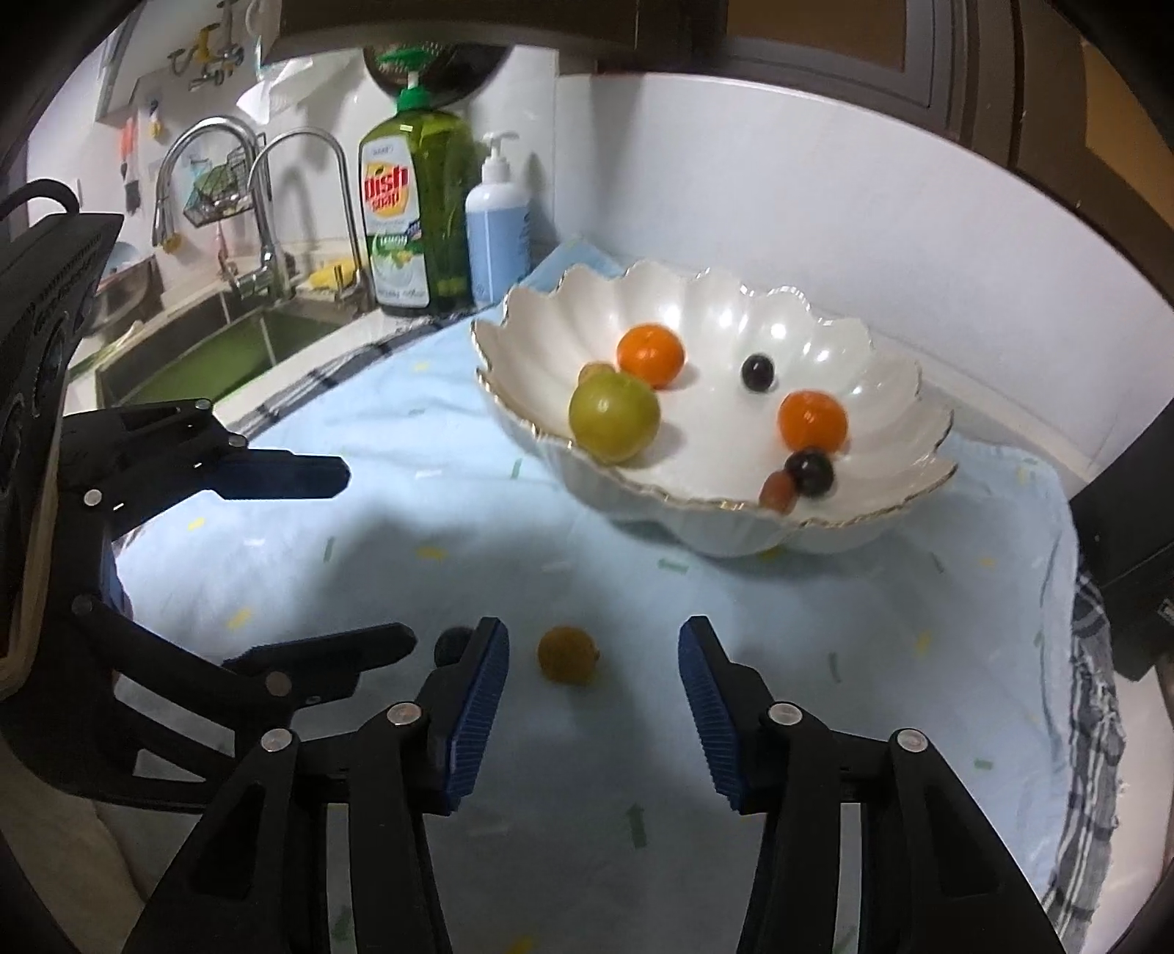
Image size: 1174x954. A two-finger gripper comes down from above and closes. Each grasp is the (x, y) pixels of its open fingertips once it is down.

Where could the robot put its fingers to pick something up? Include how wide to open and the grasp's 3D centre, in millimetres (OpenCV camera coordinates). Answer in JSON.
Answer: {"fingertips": [[521, 659], [612, 654]], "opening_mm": 35, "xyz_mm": [-10, 58, 167]}

